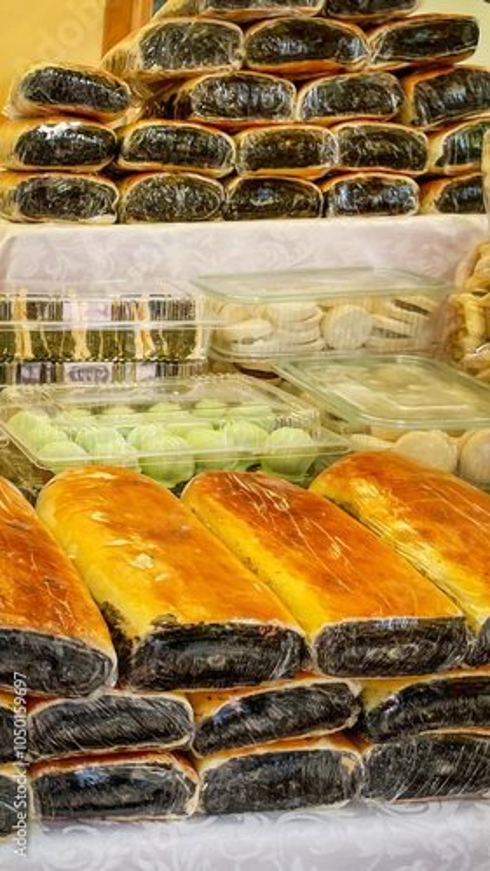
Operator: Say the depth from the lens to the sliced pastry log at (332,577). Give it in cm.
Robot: Depth: 108 centimetres.
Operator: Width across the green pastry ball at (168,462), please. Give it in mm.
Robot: Around 44 millimetres, I'd say.
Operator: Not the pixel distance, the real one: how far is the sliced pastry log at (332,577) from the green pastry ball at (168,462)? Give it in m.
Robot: About 0.26 metres.
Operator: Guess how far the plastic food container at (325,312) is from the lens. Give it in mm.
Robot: About 1613 millimetres from the camera.
